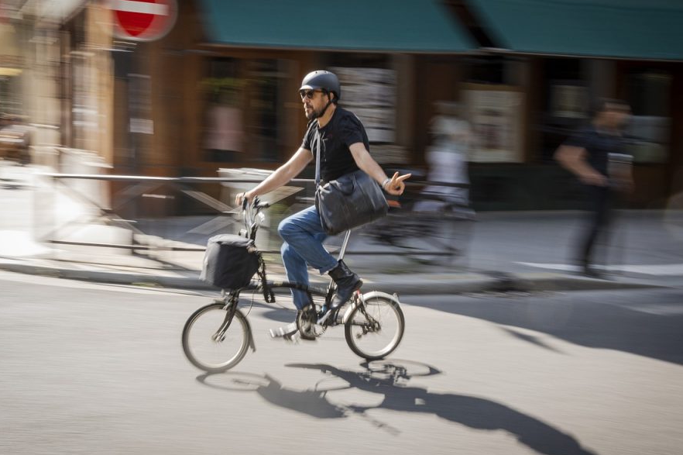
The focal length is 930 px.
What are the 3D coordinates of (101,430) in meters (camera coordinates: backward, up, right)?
(-4.42, -0.96, -1.13)

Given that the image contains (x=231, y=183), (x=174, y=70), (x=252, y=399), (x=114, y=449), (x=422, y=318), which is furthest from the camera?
(x=174, y=70)

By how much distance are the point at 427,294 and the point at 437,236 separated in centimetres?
118

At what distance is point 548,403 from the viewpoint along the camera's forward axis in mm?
5162

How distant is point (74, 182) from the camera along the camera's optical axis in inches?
365

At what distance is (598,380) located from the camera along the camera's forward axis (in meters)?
5.68

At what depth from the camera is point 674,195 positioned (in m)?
15.8

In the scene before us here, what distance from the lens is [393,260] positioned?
9.71 m

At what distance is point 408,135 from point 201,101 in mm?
3210

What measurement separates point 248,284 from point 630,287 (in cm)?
494

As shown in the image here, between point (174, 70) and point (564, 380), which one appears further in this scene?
point (174, 70)

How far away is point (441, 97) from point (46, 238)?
6.74m

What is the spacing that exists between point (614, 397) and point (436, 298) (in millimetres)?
3064

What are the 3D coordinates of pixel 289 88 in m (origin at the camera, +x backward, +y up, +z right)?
(-13.76, 2.05, -0.77)

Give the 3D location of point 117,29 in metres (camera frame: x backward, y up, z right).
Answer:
(-8.79, 1.87, -2.12)

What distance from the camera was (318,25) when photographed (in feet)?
42.0

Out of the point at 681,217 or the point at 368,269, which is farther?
the point at 681,217

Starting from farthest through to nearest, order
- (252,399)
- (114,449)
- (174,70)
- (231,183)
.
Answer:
(174,70), (231,183), (252,399), (114,449)

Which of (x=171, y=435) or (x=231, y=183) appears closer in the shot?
(x=171, y=435)

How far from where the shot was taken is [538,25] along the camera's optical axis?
13857 millimetres

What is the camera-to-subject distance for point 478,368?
5.87m

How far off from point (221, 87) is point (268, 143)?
1.06m

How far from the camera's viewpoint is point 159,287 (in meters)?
8.32
